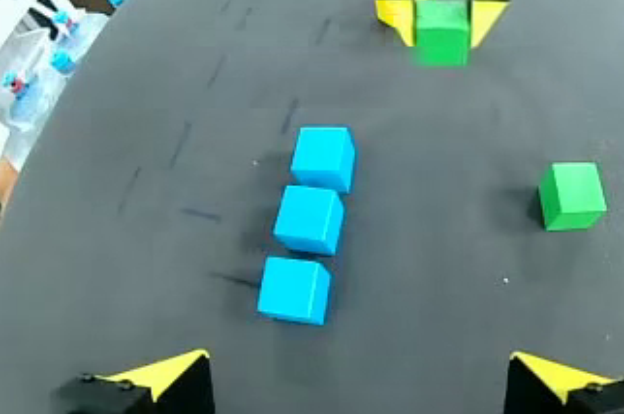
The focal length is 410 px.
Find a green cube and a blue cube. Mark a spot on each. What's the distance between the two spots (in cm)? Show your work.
Green cube: pixel (440, 18), depth ≈ 21.0 cm
Blue cube: pixel (293, 296), depth ≈ 20.5 cm
Offset across the image ≈ 17.3 cm
Depth offset = 21.0 - 20.5 = 0.5 cm
Straight-line distance = √(offset across the image² + depth offset²) = √(17.3² + 0.5²) = 17.3 cm
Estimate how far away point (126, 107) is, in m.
0.32
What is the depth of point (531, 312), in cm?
21.1
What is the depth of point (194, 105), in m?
0.31
